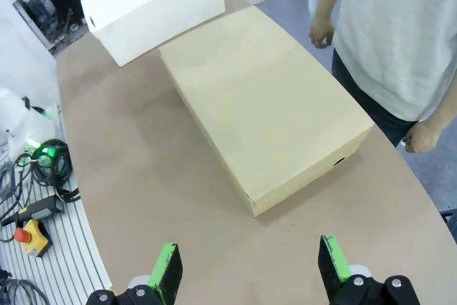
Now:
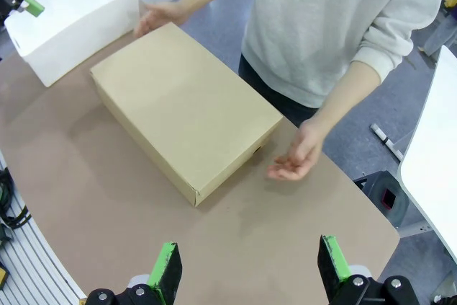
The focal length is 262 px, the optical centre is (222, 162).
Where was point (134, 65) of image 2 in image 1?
[207, 47]
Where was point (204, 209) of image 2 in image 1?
[264, 221]
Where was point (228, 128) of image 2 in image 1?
[304, 129]
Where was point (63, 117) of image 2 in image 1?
[132, 98]
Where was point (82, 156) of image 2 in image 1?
[144, 140]
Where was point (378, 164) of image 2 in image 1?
out of view
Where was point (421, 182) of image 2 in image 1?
out of view
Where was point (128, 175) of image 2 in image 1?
[188, 168]
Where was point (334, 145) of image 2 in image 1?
[425, 169]
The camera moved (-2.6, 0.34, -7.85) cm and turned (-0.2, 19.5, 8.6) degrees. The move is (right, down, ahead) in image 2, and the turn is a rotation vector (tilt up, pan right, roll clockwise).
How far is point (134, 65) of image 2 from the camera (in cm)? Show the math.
Match in image 1: (207, 47)
Lens distortion: too large to triangulate
Depth: about 46.0 cm
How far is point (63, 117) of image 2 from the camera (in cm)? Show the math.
Match in image 1: (132, 98)
Lens distortion: too large to triangulate
Depth: about 54.5 cm
